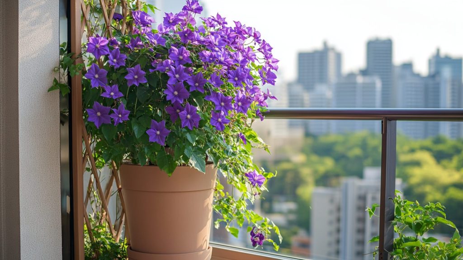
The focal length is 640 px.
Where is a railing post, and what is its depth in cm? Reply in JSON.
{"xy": [386, 188], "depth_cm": 221.7}
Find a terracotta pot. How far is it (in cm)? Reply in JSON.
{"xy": [168, 212], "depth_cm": 209.2}
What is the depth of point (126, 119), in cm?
194.8
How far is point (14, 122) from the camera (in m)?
1.88
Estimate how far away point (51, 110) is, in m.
1.98
